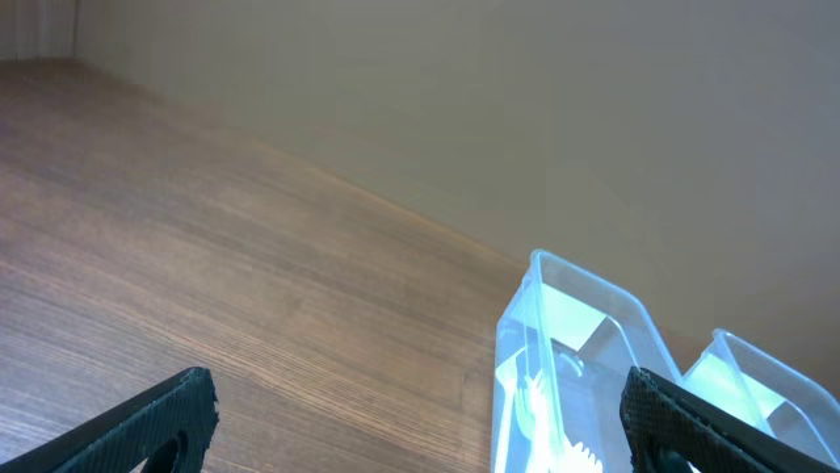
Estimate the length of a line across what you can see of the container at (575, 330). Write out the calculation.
Real size ≈ 15.6 cm
Edges: (496, 361), (676, 368)
Apparent size = √((676 − 496)² + (368 − 361)²) = 180 px
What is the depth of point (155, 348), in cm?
28.7
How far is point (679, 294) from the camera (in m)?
0.644
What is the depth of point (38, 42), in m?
0.553
